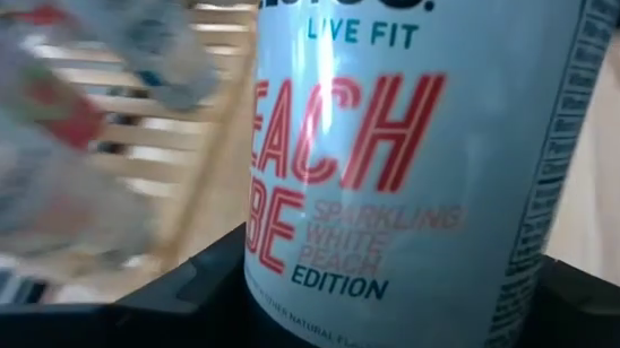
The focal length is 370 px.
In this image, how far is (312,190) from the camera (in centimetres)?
5.8

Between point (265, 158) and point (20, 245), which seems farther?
point (20, 245)

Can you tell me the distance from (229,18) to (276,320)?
1.039ft

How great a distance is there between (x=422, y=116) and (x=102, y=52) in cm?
39.1

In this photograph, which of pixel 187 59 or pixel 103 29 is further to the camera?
pixel 187 59

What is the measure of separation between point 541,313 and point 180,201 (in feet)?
0.782

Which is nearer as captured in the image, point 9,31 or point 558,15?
point 558,15

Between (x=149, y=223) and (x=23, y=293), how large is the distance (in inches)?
11.99

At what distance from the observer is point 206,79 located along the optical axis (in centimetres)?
28.2

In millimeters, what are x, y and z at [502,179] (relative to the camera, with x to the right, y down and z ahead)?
(29, 1, 53)

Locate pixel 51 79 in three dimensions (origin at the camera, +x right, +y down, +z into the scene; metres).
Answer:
(-0.178, -0.065, 0.257)

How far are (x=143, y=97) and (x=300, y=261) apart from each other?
0.304 m

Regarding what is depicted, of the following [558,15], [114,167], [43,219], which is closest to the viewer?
[558,15]

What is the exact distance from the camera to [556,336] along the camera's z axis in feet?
0.199

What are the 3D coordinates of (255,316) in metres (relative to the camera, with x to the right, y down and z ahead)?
(-0.010, 0.027, 0.071)

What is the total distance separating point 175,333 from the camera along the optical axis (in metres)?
0.053

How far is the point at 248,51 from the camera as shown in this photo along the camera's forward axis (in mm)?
316

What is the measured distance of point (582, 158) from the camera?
381mm

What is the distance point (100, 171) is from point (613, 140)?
1.588ft

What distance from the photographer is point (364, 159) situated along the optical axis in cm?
5.3

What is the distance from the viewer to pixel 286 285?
6.3cm

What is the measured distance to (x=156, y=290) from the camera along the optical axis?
63 mm

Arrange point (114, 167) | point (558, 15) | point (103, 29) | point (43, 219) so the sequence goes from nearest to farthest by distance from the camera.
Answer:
point (558, 15) < point (43, 219) < point (103, 29) < point (114, 167)
